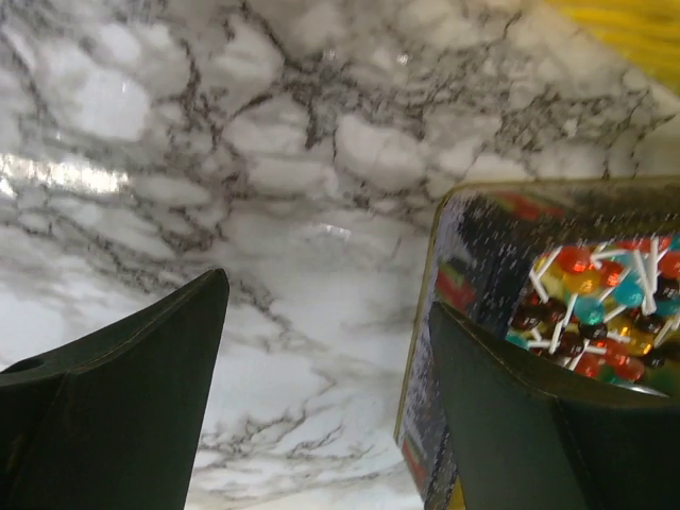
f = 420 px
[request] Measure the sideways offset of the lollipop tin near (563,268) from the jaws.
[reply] right: 111 mm
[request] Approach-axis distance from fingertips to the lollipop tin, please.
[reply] 41 mm
